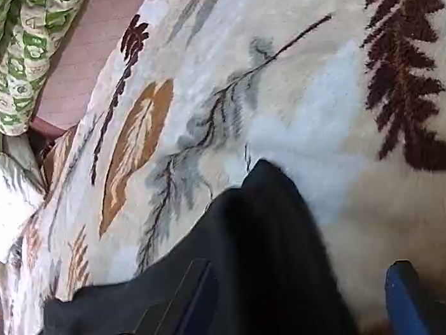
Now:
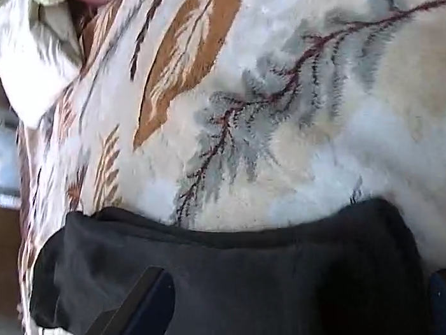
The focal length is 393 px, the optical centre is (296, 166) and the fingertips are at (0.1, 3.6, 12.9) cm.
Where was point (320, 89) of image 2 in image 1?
[227, 124]
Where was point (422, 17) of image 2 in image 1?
[283, 54]
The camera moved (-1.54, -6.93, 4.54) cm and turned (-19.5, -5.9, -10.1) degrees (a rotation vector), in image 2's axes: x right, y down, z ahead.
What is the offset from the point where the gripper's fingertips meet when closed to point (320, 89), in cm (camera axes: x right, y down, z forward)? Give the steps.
Match in image 1: (227, 124)
Lens distortion: small
With the camera's turn undone = (227, 124) rotated by (19.5, 5.9, 10.1) degrees = (285, -30)
Disparity in y = -30 − 89 = -119 px
Pixels from centre = -30 − 166 = -196 px
Depth = (focal length × move down − pixels from centre × move ahead) ÷ disparity = (393 × (-6.93) − (-196) × 4.54) ÷ (-119) = (-2723.49 − (-889.84)) ÷ (-119) = -1833.65 ÷ (-119) = 15.4 cm
Right of the camera = (x − centre x) × depth ÷ focal length = (320 − 296) × 15.4 ÷ 393 = 0.9 cm
Down from the camera = (y − centre y) × depth ÷ focal length = (89 − 166) × 15.4 ÷ 393 = -3.0 cm
From the fingertips = (right, down, depth) − fingertips = (0.9, -3.0, 15.4) − (0.1, 3.6, 12.9) = (0.8, -6.6, 2.5) cm
Between the fingers? no
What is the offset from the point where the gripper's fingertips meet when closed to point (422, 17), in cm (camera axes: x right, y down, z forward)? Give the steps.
Match in image 1: (283, 54)
Lens distortion: large, but it mostly cancels out here
With the camera's turn undone = (283, 54) rotated by (19.5, 5.9, 10.1) degrees = (362, -111)
Disparity in y = -111 − 17 = -128 px
Pixels from centre = -111 − 166 = -277 px
Depth = (focal length × move down − pixels from centre × move ahead) ÷ disparity = (393 × (-6.93) − (-277) × 4.54) ÷ (-128) = (-2723.49 − (-1257.58)) ÷ (-128) = -1465.91 ÷ (-128) = 11.5 cm
Right of the camera ≈ 4.0 cm
Down from the camera ≈ -4.7 cm
From the fingertips = (right, down, depth) − fingertips = (4.0, -4.7, 11.5) − (0.1, 3.6, 12.9) = (3.9, -8.3, -1.4) cm
Between the fingers? no
